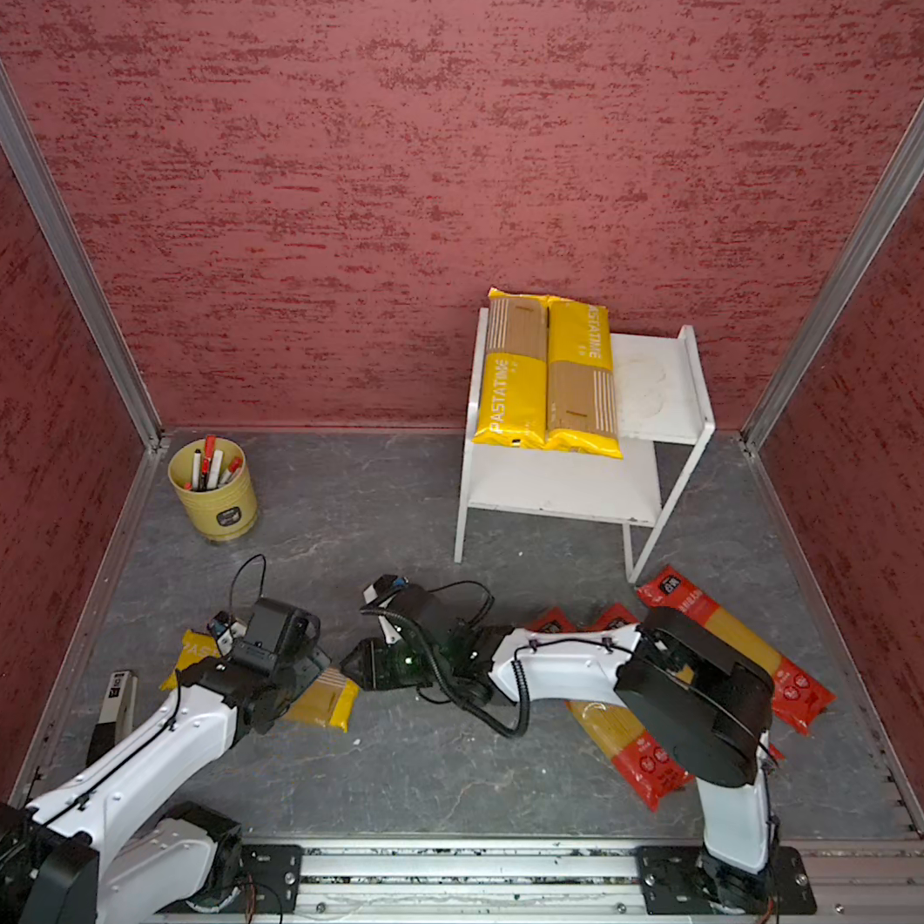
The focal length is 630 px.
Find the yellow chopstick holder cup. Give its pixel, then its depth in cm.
(212, 478), 102.1 cm
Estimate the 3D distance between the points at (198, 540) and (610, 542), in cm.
69.7
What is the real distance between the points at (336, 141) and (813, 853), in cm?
110.1
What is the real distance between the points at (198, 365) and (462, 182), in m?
0.573
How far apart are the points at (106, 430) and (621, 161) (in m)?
0.933
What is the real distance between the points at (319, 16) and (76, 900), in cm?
88.7
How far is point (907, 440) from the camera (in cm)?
88.2
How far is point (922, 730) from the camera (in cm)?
85.2
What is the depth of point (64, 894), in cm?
40.0
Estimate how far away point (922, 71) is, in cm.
79.3
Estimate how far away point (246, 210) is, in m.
0.917
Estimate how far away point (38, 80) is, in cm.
79.9
